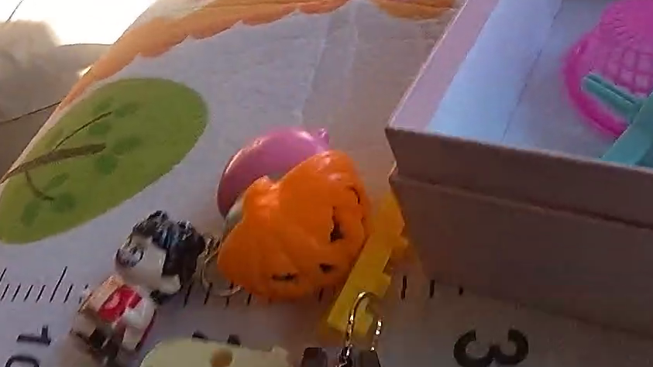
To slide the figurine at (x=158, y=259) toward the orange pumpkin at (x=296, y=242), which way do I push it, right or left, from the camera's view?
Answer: right
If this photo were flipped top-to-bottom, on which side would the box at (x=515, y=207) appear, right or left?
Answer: right
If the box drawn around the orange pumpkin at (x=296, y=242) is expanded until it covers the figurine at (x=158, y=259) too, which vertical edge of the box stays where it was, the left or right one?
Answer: right
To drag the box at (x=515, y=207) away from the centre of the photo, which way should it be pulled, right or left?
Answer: right
